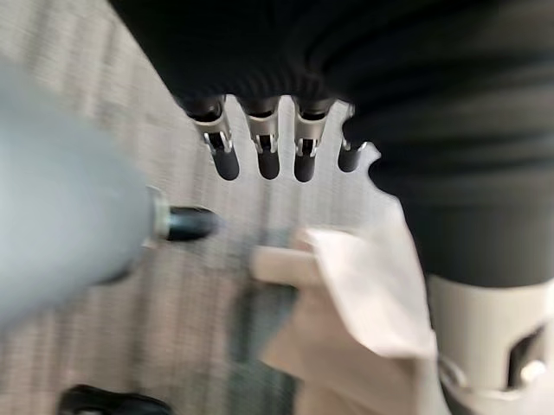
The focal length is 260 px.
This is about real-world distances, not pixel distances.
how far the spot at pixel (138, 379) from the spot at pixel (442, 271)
It comes to 61.8 cm.
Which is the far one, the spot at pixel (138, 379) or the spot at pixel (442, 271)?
That would be the spot at pixel (138, 379).
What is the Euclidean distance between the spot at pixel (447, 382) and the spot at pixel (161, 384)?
I get 59.7 cm.
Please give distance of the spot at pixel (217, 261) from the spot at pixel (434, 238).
Straight line: 54.2 cm.
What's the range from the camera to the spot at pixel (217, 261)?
Somewhere near 56.7 cm.
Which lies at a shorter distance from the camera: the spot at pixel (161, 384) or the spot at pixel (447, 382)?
The spot at pixel (447, 382) is the nearer one.
